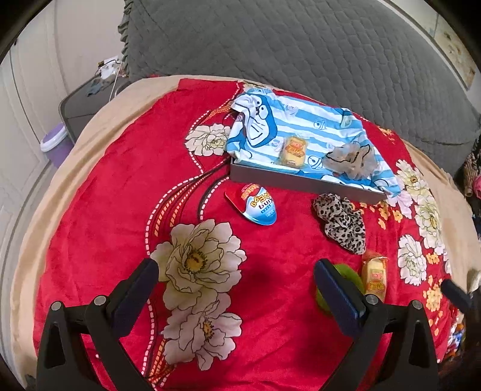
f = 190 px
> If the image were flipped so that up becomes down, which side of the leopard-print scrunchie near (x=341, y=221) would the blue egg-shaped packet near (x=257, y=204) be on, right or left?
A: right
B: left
B
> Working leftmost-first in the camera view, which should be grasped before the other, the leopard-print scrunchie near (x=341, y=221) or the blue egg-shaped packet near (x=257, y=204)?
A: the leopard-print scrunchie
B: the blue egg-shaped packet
B
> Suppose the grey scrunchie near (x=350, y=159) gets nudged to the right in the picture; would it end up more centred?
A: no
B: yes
A
